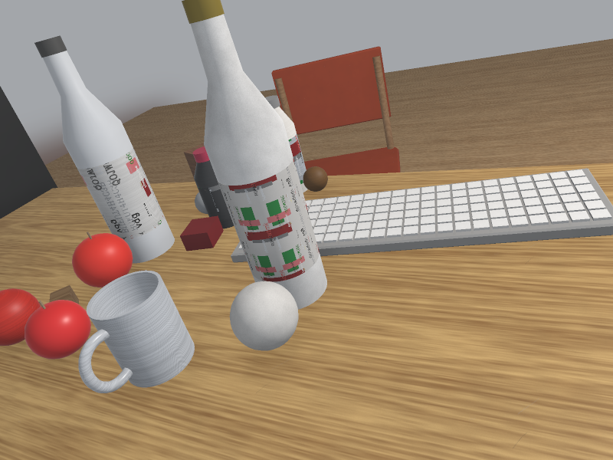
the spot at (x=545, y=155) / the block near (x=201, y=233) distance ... 235 cm.
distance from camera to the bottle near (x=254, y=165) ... 40 cm.
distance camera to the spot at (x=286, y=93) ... 180 cm.
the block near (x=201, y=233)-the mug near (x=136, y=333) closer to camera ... The mug.
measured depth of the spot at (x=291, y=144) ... 69 cm.
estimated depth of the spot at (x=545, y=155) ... 245 cm.
